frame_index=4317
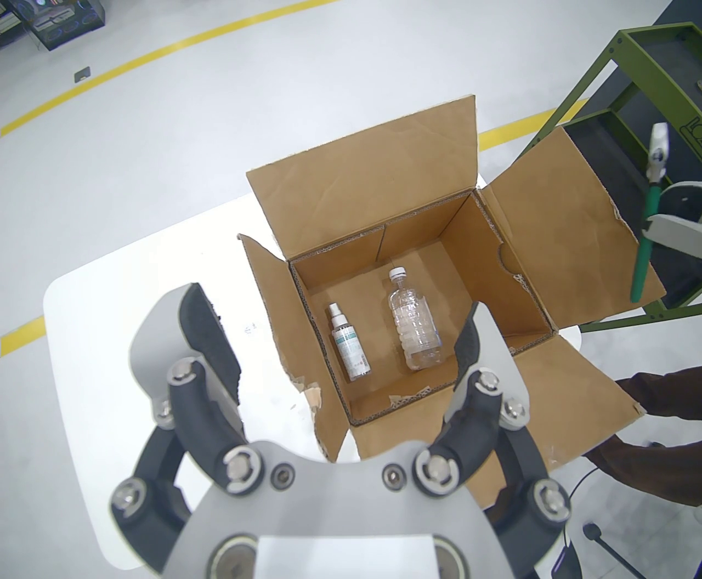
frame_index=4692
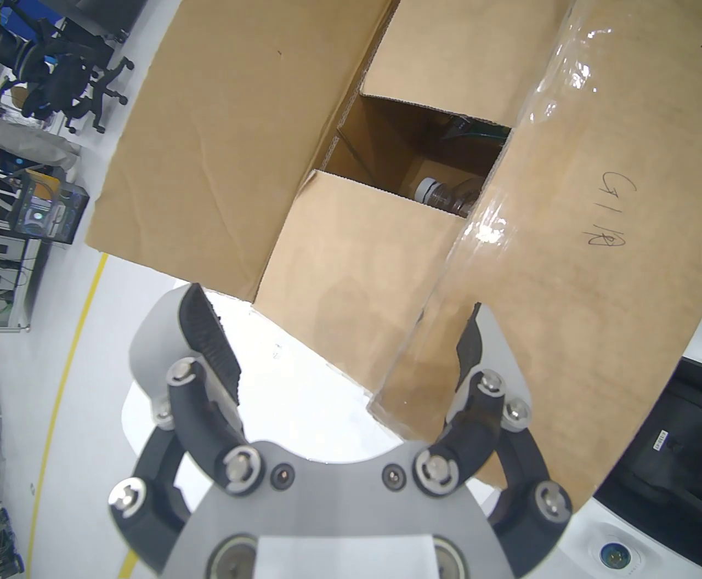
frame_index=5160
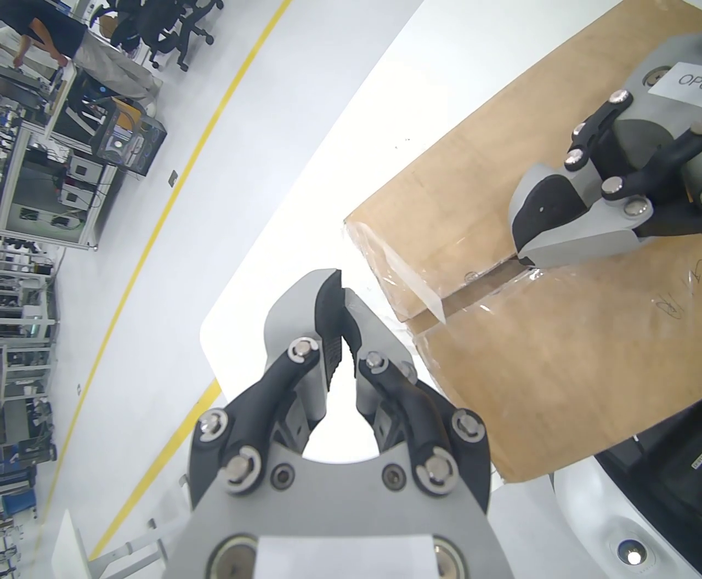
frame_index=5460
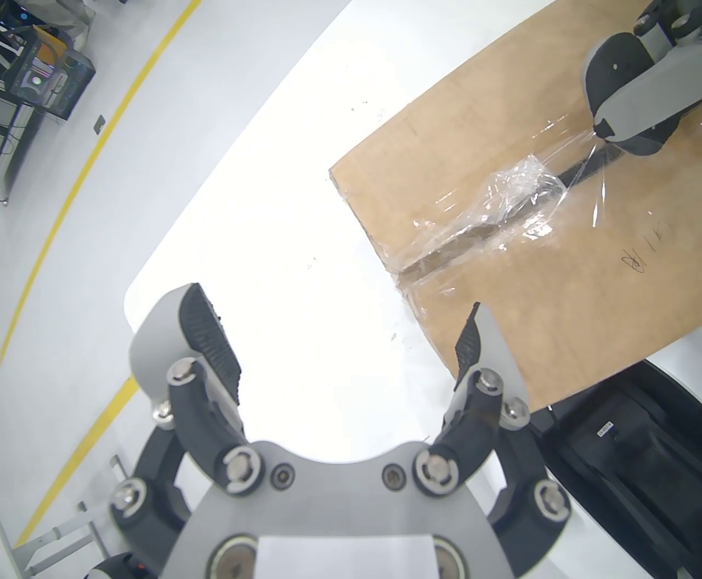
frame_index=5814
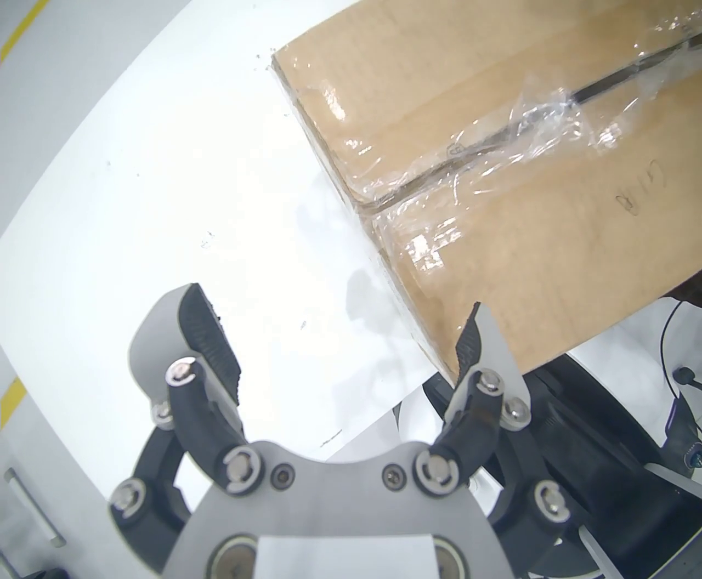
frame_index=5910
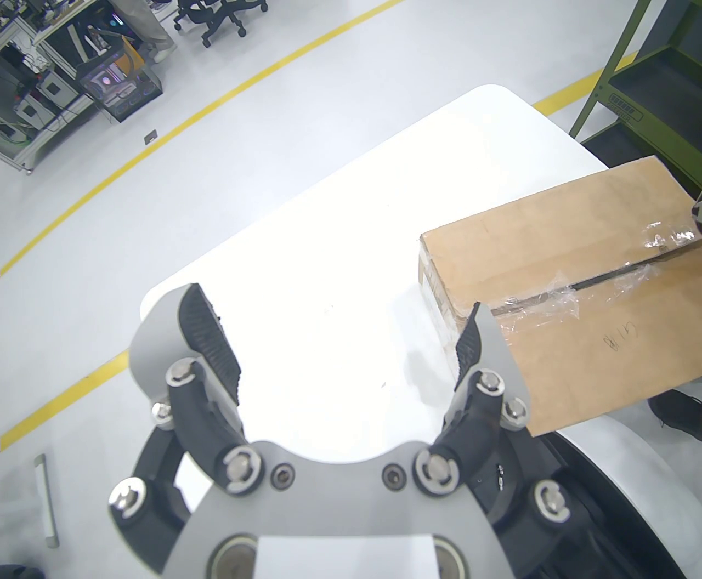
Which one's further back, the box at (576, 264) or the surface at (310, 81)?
The surface at (310, 81).
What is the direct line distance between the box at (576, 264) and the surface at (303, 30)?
2.531 m.
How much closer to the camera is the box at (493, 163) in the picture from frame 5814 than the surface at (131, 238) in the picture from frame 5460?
1.334 m.
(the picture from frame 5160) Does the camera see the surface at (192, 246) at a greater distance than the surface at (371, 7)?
Yes.
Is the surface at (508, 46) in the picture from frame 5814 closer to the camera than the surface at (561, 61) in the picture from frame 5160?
Yes.
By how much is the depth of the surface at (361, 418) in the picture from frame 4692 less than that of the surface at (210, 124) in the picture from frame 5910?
1.396 m.
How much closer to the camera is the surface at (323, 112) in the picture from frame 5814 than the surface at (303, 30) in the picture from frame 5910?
1.673 m.
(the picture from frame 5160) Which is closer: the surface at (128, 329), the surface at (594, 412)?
The surface at (594, 412).
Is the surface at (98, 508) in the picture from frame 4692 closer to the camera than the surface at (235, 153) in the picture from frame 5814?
No.
